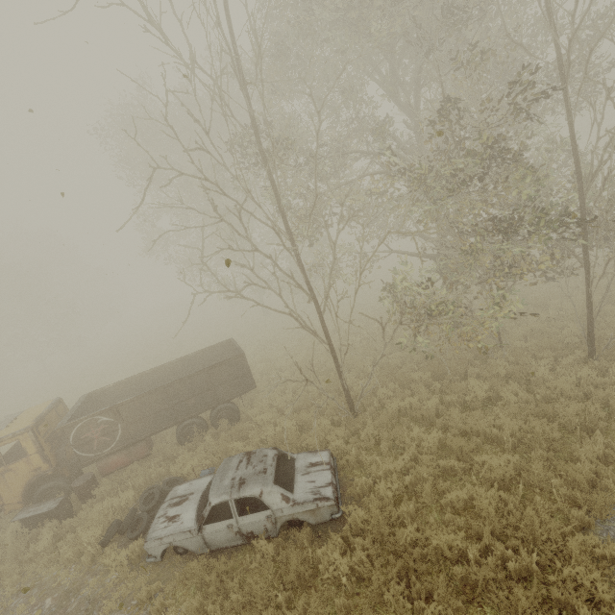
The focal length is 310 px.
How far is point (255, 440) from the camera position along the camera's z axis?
967cm

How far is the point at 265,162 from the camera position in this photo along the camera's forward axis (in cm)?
786

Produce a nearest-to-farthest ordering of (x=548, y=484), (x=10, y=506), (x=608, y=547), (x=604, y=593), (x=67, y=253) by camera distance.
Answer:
(x=604, y=593), (x=608, y=547), (x=548, y=484), (x=10, y=506), (x=67, y=253)

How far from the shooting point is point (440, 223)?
8.97 meters

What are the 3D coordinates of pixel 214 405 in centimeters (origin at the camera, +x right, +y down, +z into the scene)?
(-329, 350, 1092)

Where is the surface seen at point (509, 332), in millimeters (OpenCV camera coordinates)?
(7832, 949, 11906)

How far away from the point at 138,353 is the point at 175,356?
5334 millimetres

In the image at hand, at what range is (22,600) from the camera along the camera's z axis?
693 centimetres

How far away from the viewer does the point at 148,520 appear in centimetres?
781

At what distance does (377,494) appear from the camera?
267 inches

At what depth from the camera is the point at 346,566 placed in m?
5.10

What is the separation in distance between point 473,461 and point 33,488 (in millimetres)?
12668

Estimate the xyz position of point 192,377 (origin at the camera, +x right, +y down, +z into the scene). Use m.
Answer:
(-3.94, 2.39, 10.56)

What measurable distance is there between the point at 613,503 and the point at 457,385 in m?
4.15

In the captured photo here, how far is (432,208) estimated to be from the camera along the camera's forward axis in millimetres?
8570

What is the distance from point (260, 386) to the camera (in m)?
13.1

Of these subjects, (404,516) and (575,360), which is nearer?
(404,516)

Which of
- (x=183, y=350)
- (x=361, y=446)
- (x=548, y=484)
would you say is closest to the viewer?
(x=548, y=484)

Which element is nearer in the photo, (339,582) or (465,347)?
(339,582)

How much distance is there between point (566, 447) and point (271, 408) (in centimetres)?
822

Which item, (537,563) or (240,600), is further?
(240,600)

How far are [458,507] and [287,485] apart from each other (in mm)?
3505
